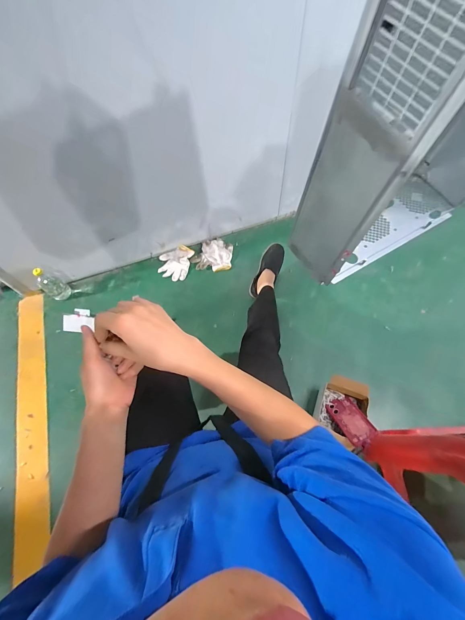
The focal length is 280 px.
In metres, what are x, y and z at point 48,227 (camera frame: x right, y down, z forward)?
(-0.645, -0.290, 0.996)

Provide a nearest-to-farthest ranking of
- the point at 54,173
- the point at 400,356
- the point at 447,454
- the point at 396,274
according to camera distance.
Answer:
the point at 447,454, the point at 54,173, the point at 400,356, the point at 396,274

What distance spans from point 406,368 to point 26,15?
1.463 m

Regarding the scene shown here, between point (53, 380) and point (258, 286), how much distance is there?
88.0cm

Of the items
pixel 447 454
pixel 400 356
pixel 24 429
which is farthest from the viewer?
pixel 400 356

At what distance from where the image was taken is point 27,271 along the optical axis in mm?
1096

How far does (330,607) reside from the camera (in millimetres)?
162

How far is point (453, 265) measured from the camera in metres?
1.237

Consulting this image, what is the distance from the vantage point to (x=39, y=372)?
1.078 metres

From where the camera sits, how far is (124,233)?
3.847 ft

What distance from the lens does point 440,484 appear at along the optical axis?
910mm

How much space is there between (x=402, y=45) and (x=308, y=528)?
0.371 m

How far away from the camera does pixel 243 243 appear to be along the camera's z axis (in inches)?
52.02

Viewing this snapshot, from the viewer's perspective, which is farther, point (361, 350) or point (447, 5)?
point (361, 350)

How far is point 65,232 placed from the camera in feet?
3.446

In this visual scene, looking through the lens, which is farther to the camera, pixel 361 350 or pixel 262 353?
pixel 361 350

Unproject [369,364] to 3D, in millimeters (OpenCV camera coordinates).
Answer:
(537, 216, 1115)

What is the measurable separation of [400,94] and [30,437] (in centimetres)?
128.7

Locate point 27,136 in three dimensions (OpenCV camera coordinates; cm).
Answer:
(-52.9, -44.9, 73.2)

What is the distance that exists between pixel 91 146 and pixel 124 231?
0.351 m

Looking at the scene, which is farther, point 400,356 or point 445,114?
point 400,356

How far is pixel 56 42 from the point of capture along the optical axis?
25.31 inches

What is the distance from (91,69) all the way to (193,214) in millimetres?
573
